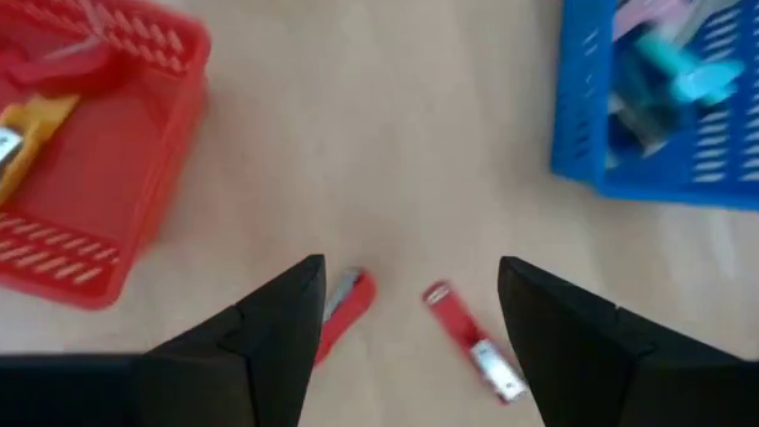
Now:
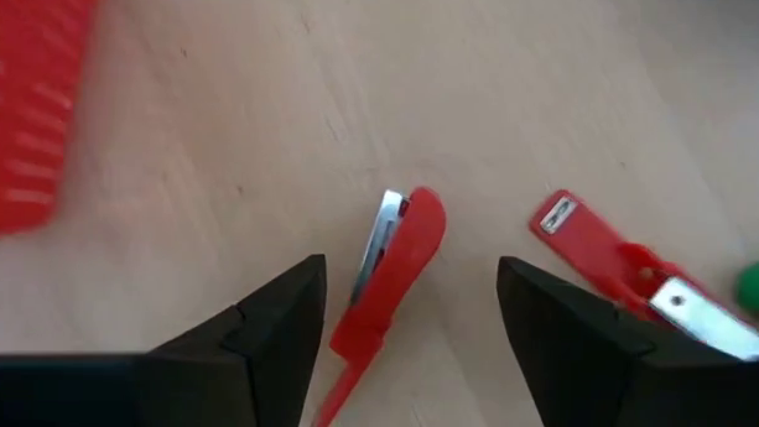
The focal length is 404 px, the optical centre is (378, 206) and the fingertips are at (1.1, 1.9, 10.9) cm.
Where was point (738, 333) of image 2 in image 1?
[504, 372]
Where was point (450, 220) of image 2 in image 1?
[380, 291]
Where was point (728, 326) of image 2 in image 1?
[503, 367]
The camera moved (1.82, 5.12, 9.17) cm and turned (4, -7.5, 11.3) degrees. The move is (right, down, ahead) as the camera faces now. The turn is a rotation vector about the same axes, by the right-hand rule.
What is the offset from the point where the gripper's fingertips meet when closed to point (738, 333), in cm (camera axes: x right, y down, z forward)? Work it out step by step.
Match in image 1: (504, 372)
Lens distortion: small
With the camera's turn undone = (504, 372) rotated by (-4, 7.5, -11.3) degrees = (606, 380)
Disparity in x = 606 - 738 = -132 px
Pixels from centre = 606 - 378 = 228 px
Depth = (focal length · move right - pixels from centre · move ahead) / disparity = (404 · 1.82 - 228 · 9.17) / (-132) = (735.28 - 2090.76) / (-132) = -1355.48 / (-132) = 10.3 cm
Right of the camera = (x - centre x) · depth / focal length = (738 - 378) · 10.3 / 404 = 9.2 cm
Down from the camera = (y - centre y) · depth / focal length = (333 - 206) · 10.3 / 404 = 3.2 cm
From the fingertips = (right, down, depth) - fingertips = (9.2, 3.2, 10.3) - (1.1, 1.9, 10.9) = (8.1, 1.3, -0.6) cm
Between the fingers? no
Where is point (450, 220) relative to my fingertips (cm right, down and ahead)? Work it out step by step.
Match in image 1: (380, 291)
Lens distortion: small
With the camera's turn undone = (380, 291) rotated by (-4, 7.5, -11.3) degrees = (453, 315)
Disparity in y = 315 - 220 = 95 px
Pixels from centre = 315 - 206 = 109 px
Depth = (focal length · move down - pixels from centre · move ahead) / disparity = (404 · 5.12 - 109 · 9.17) / 95 = (2068.48 - 999.53) / 95 = 1068.95 / 95 = 11.3 cm
Right of the camera = (x - centre x) · depth / focal length = (450 - 378) · 11.3 / 404 = 2.0 cm
Down from the camera = (y - centre y) · depth / focal length = (220 - 206) · 11.3 / 404 = 0.4 cm
From the fingertips = (right, down, depth) - fingertips = (2.0, 0.4, 11.3) - (1.1, 1.9, 10.9) = (0.9, -1.5, 0.4) cm
Between the fingers? maybe
